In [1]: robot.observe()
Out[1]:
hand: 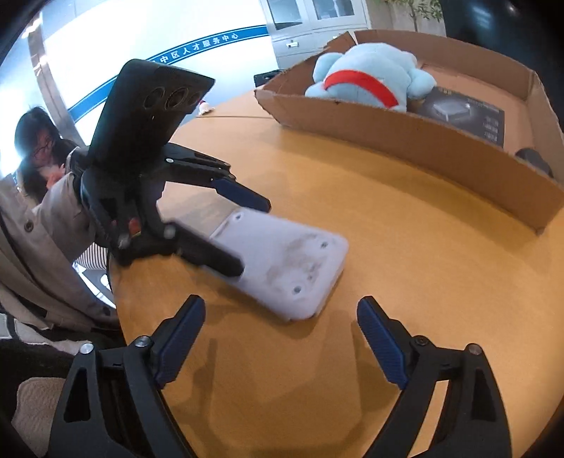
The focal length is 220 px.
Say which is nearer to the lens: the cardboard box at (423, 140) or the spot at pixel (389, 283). spot at pixel (389, 283)
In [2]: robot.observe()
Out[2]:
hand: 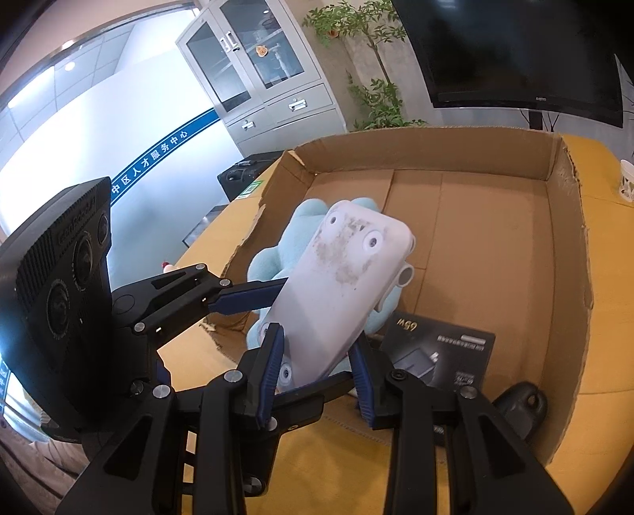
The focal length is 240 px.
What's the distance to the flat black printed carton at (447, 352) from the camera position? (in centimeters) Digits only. 16.6
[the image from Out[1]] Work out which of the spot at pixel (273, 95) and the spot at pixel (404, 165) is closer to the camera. spot at pixel (404, 165)
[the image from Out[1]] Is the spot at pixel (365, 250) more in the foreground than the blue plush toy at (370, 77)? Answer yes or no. yes
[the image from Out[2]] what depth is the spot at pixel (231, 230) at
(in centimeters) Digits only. 67.7
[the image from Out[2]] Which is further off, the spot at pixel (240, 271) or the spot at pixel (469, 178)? spot at pixel (240, 271)
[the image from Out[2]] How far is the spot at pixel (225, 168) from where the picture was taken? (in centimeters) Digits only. 148.3
